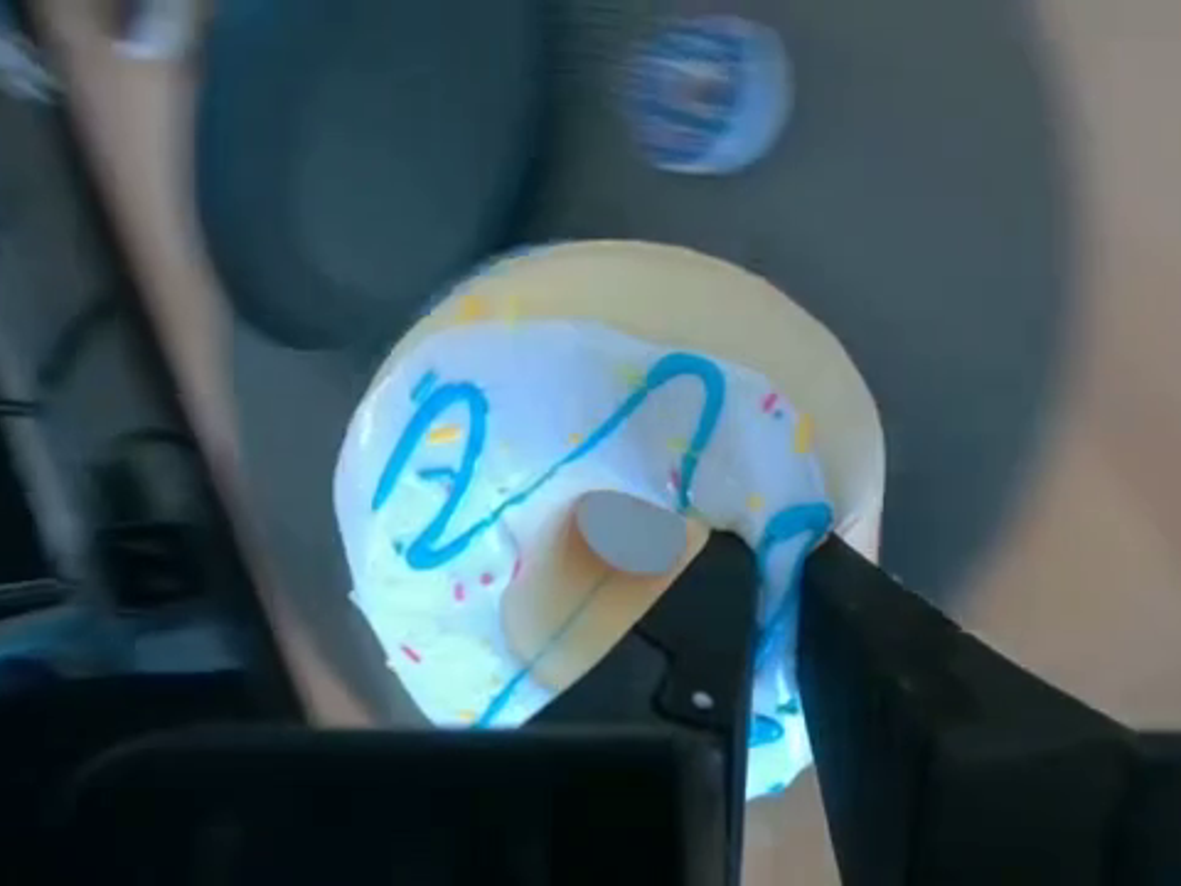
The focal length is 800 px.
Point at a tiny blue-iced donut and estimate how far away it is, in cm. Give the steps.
Location: (709, 97)
Edge pixels: (628, 94), (791, 94)
Apparent size = 791 - 628 = 163 px
True size ≈ 5.1 cm
Distance from the camera = focal length * true size / apparent size = 800 * 5.1 / 163 = 25.0 cm
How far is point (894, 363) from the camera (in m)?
0.234
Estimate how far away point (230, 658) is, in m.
0.374
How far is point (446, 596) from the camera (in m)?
0.112
